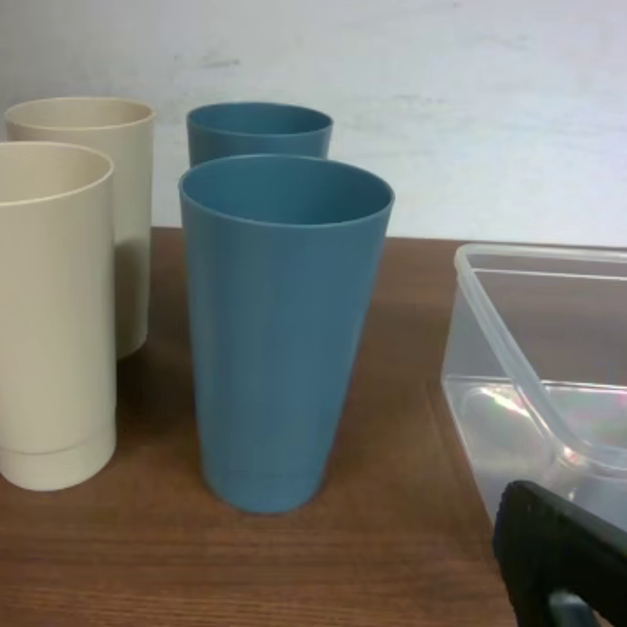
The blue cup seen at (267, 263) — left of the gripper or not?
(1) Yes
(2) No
(2) No
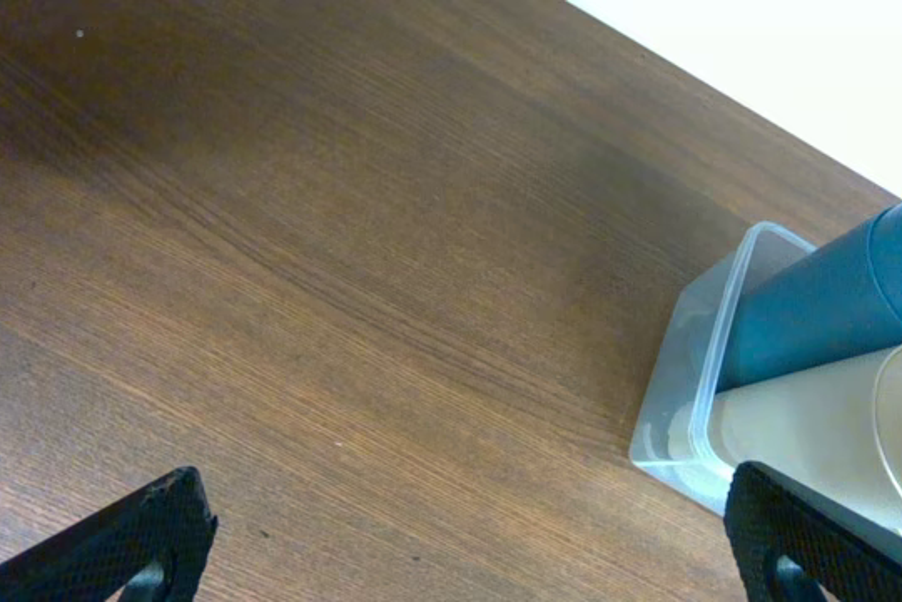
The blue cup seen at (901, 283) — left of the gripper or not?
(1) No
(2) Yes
(1) No
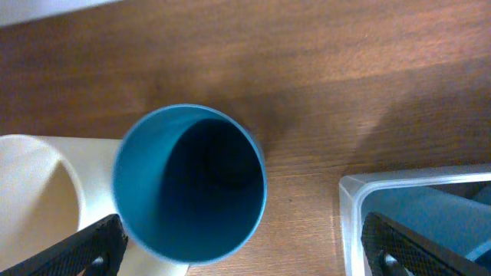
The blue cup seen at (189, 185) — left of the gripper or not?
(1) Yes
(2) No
(1) Yes
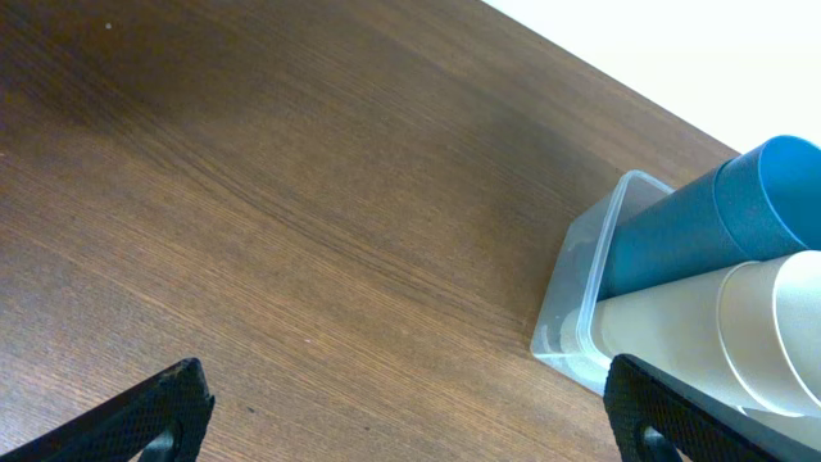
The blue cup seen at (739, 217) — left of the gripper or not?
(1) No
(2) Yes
(1) No
